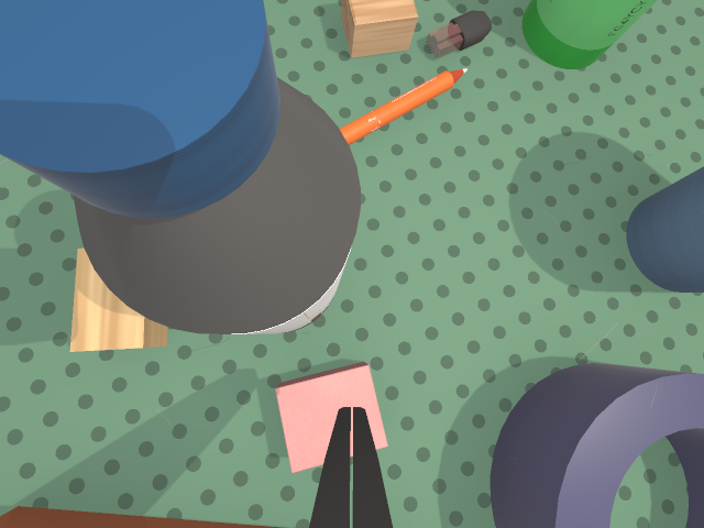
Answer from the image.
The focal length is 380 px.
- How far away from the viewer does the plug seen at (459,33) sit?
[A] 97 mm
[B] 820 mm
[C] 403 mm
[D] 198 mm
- [D]
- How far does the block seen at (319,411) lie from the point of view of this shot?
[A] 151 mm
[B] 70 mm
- [A]
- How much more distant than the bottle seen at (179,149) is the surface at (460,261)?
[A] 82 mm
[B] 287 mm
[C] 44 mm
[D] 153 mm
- [D]
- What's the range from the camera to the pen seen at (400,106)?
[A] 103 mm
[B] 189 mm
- [B]
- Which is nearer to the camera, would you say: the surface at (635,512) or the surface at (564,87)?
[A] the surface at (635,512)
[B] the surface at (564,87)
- [A]
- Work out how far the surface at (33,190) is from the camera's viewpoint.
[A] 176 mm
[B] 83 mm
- [A]
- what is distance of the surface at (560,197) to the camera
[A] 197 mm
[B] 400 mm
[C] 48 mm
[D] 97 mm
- [A]
